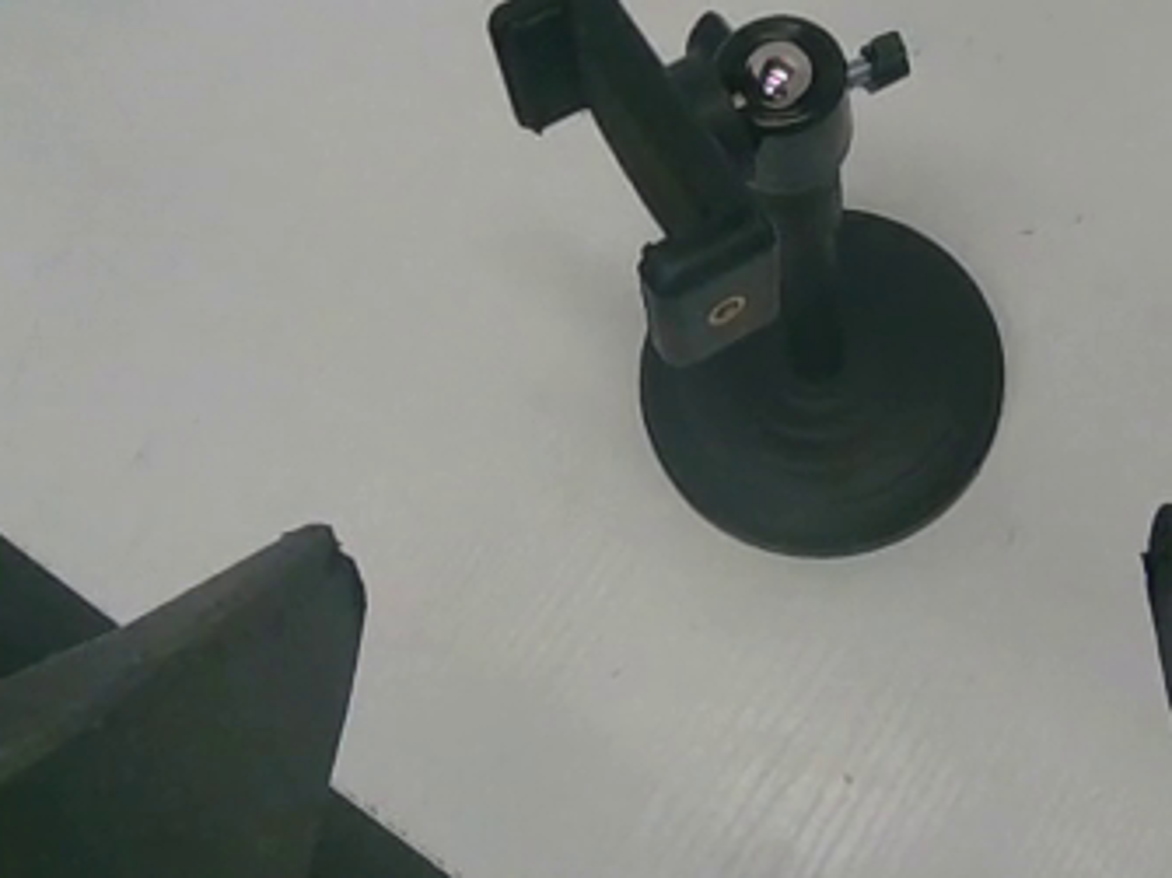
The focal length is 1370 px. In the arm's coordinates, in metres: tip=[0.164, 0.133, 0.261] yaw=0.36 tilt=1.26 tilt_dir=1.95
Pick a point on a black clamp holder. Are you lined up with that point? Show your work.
Black clamp holder: pixel (823, 372)
Spot straight below the gripper: (829, 779)
Error right in the picture ~ 0.002 m
Error up in the picture ~ 0.113 m
Picture right, in the arm's axes = (cos(yaw), sin(yaw)) = (cos(0.36), sin(0.36)) = (0.936, 0.352)
Picture up, in the arm's axes = (-sin(yaw), cos(yaw)) = (-0.352, 0.936)
Move = error right * picture right + error up * picture up = 0.002 * (0.936, 0.352) + 0.113 * (-0.352, 0.936) = (-0.038, 0.106) m
Target = tip + move = (0.164, 0.133) + (-0.038, 0.106) = (0.126, 0.239) m
Distance to move = sqrt((-0.038)**2 + 0.106**2) = 0.113 m
Lined up (within 0.02 m)? 0.113 >= 0.02, so no
